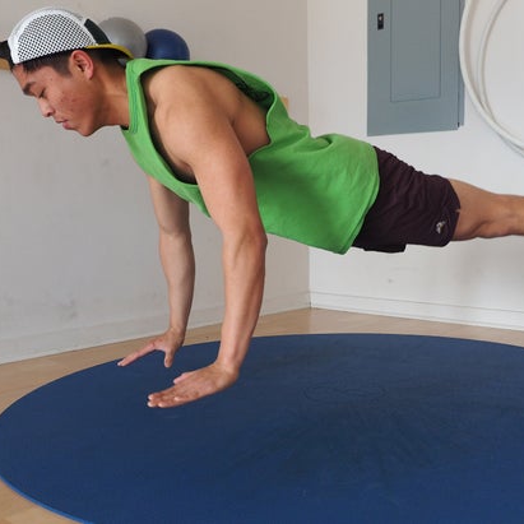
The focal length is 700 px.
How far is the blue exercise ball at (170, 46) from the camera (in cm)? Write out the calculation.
Opposite edges: (145, 44), (187, 44)
Real size ≈ 17.9 cm
Size in pixels = 187 − 145 = 42 px
Distance from the camera = focal length × real size / size in pixels = 700 × 17.9 / 42 = 298.3 cm
